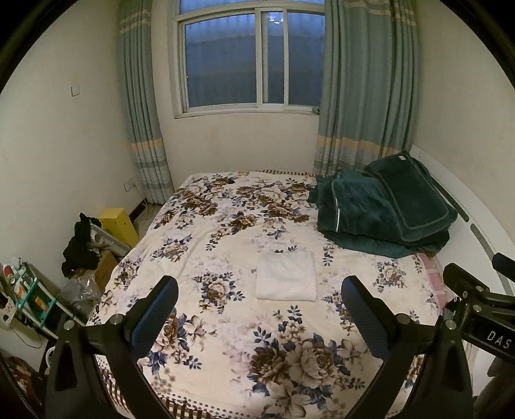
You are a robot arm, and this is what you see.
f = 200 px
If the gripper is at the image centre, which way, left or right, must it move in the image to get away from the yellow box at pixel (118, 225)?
right
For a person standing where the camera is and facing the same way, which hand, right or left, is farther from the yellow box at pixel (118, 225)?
right
